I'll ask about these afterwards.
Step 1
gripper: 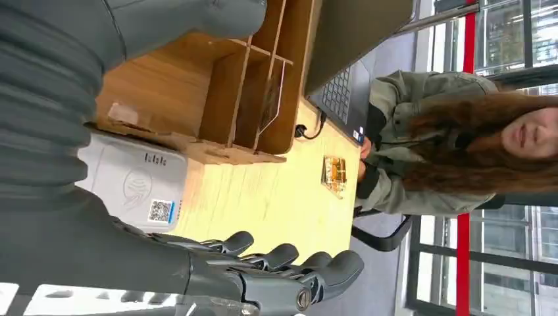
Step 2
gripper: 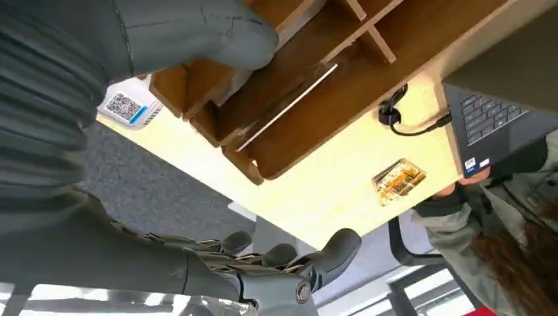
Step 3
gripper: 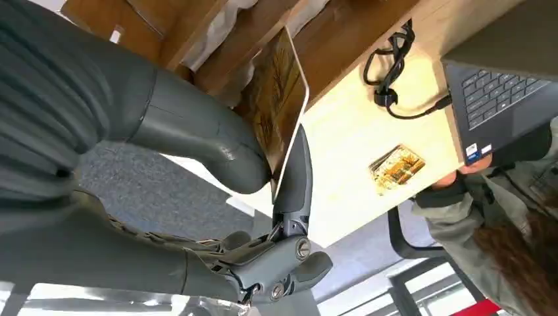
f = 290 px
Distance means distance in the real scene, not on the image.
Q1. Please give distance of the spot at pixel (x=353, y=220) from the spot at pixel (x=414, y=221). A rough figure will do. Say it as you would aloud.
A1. Two hundred ten centimetres

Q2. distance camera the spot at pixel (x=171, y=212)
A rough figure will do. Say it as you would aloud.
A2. One hundred fifty-one centimetres

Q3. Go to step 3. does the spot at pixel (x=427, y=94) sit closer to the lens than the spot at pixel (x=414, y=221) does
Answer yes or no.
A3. Yes

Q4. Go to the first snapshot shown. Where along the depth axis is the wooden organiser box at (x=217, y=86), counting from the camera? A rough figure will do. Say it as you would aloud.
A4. Twenty-nine centimetres

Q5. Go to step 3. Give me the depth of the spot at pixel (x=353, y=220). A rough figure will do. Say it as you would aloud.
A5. Fifty-two centimetres

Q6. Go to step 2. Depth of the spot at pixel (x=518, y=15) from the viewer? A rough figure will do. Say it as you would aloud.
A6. Twenty-nine centimetres

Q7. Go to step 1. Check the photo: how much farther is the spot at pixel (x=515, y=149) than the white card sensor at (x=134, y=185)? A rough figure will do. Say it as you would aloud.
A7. Thirty-eight centimetres

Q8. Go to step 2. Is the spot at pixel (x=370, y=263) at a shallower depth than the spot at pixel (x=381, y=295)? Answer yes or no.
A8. Yes

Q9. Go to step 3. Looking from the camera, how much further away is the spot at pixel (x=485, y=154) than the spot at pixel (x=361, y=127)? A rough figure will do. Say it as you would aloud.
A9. Ten centimetres

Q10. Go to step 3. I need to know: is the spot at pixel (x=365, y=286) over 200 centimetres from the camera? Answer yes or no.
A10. Yes

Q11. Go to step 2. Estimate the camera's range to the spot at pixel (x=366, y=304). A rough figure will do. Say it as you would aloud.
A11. Three hundred eleven centimetres

